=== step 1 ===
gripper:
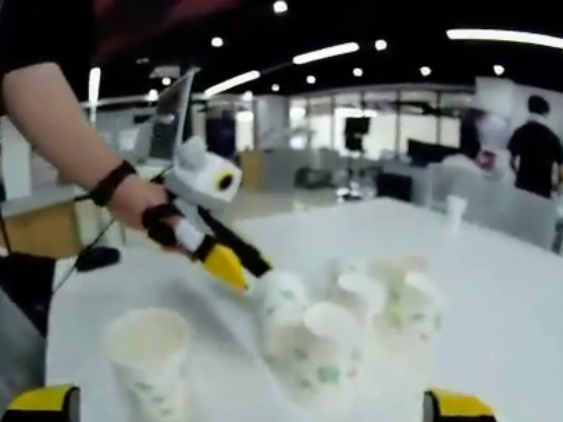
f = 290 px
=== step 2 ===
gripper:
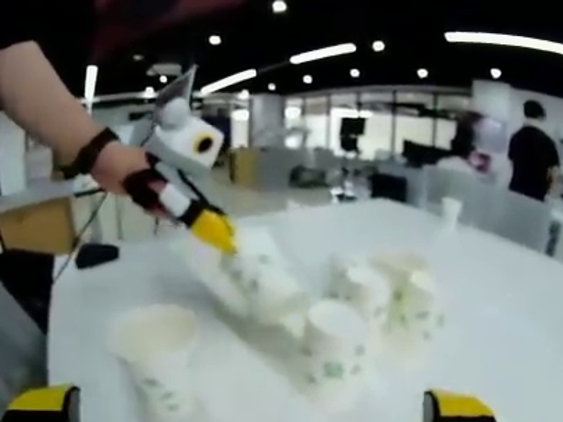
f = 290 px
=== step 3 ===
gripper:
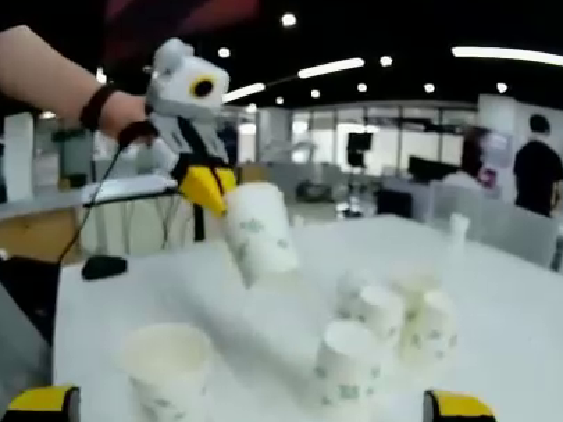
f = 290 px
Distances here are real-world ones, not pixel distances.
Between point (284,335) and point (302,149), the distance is 5.275 meters.
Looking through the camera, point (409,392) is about 0.248 meters away.
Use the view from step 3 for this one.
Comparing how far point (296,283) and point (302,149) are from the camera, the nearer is point (296,283).
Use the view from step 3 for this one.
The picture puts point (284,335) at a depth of 0.351 meters.
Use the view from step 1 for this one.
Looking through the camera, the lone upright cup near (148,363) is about 0.168 meters away.
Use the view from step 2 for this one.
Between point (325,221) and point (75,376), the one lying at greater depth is point (325,221).
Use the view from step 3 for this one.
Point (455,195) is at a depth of 1.877 meters.
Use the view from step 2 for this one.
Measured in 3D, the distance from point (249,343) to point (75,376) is 0.202 meters.
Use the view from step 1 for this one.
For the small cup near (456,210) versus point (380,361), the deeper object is the small cup near (456,210).
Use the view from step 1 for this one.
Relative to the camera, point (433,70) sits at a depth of 4.372 meters.
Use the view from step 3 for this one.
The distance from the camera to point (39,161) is 4.204 meters.
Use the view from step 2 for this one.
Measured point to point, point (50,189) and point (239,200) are 3.166 meters apart.
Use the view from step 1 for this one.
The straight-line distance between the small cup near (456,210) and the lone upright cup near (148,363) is 0.951 meters.
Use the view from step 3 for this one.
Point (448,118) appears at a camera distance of 4.628 meters.
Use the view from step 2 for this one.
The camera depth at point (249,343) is 0.306 meters.
